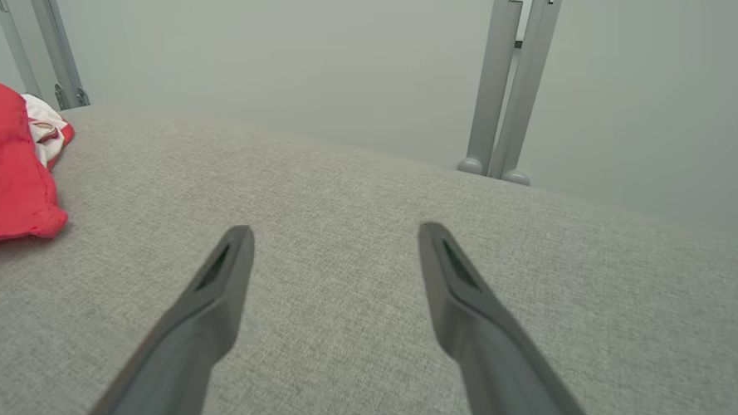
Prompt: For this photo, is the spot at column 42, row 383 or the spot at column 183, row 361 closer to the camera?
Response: The spot at column 183, row 361

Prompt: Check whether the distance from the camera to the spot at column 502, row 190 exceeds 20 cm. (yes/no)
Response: Yes

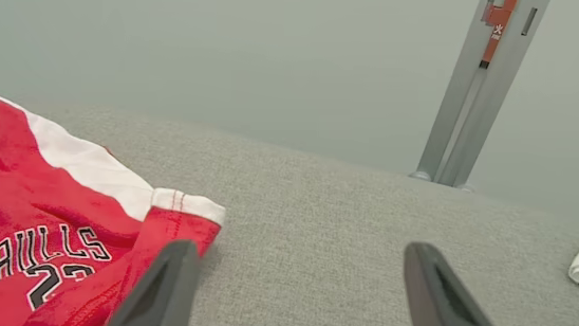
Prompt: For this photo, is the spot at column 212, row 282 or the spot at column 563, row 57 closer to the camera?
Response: The spot at column 212, row 282

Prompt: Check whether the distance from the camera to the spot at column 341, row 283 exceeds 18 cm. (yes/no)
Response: Yes

